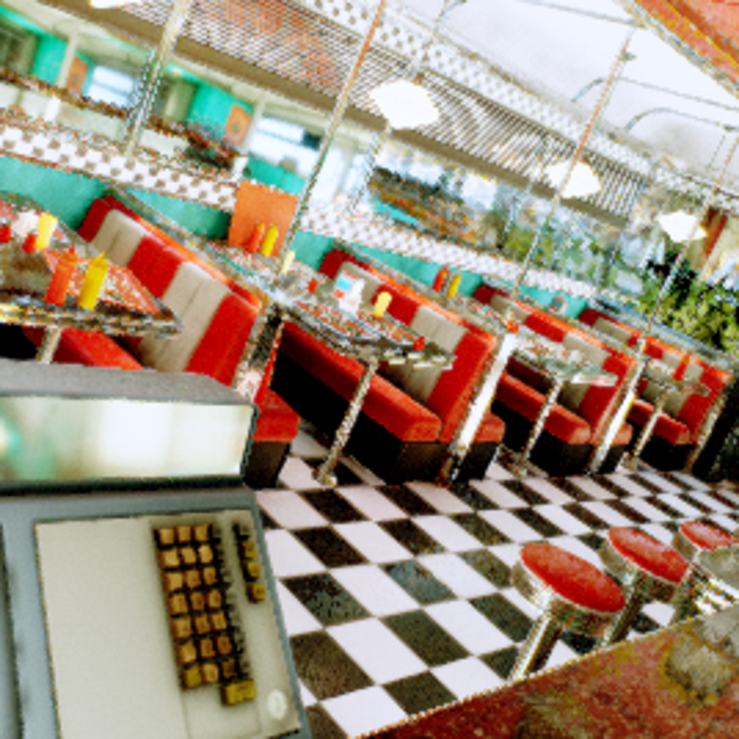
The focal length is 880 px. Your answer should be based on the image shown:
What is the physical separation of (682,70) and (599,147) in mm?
2319

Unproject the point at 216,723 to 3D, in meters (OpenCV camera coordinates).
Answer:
(-0.13, 0.29, 0.76)

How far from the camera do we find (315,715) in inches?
129

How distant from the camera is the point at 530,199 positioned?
8.09 metres

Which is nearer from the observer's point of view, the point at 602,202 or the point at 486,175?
the point at 486,175

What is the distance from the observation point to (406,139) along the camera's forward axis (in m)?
6.51

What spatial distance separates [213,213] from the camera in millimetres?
5658

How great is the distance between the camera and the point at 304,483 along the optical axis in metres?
5.05

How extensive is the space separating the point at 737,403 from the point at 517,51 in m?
4.12

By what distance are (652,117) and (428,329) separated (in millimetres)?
4048

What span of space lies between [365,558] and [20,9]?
3291mm

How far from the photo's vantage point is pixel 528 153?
7.62 metres

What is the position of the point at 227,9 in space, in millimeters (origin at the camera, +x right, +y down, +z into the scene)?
(-851, -2155, 4984)

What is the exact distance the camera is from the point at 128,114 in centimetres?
492

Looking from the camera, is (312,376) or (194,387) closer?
(194,387)

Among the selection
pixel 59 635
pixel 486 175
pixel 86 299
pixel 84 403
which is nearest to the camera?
pixel 59 635

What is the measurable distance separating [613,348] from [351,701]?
4533mm

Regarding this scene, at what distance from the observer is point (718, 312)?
915cm

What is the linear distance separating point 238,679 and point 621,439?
23.6 feet

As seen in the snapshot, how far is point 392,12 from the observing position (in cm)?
572

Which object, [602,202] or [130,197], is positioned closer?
[130,197]

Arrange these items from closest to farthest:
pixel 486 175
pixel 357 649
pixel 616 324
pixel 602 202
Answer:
pixel 357 649, pixel 486 175, pixel 602 202, pixel 616 324

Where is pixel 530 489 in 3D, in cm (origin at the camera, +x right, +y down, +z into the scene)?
(113, 81, 658)
